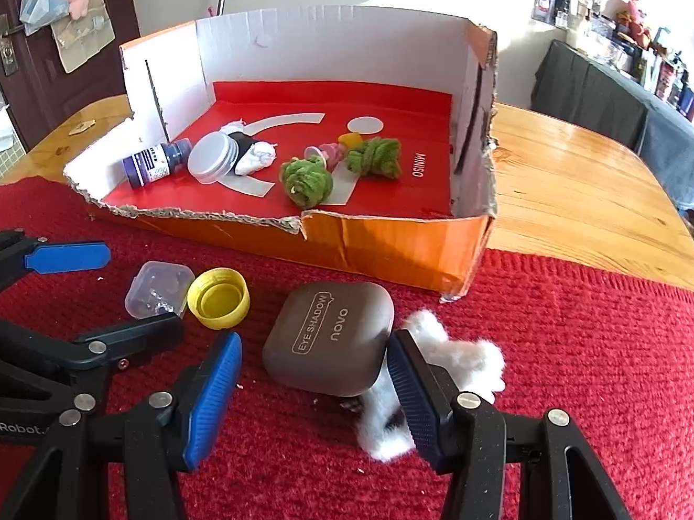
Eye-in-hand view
Between the yellow lid at [216, 296] and the red cloth at [292, 514], which is at greater depth? yellow lid
Please estimate how far the yellow lid at [216, 296] lies from the red cloth at [292, 514]. [inches] Round it. Just the number. 4
Can you tell whether the yellow lid at [216, 296] is broader than 2 in? Return a boolean. False
